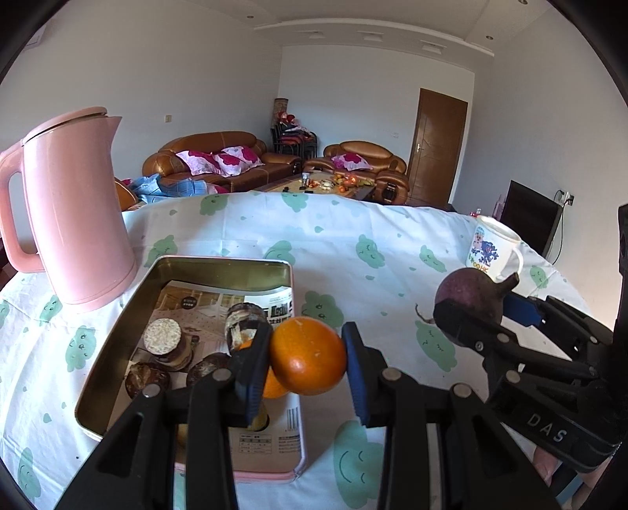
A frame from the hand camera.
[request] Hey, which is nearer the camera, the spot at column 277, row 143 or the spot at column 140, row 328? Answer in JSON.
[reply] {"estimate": "spot at column 140, row 328"}
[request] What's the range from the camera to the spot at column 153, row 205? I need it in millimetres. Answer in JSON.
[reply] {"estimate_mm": 335}
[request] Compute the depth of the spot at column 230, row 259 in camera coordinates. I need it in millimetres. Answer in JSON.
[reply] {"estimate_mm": 241}
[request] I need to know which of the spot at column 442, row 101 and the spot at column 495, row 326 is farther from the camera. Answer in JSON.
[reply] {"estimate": "spot at column 442, row 101"}
